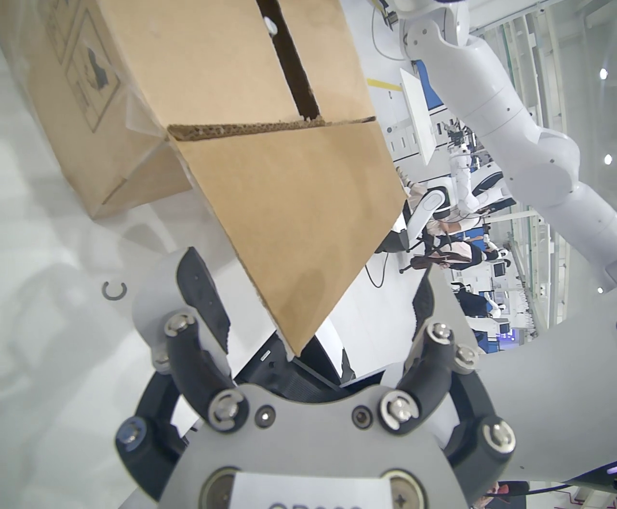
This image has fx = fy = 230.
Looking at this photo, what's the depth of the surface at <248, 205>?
Roughly 4.9 inches
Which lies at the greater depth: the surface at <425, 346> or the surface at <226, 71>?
The surface at <226, 71>
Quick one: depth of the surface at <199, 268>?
Roughly 4.0 inches
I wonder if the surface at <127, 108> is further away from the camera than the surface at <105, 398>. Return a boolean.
False
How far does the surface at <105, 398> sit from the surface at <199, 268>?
Roughly 7.4 inches
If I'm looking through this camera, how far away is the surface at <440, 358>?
Roughly 2.8 inches
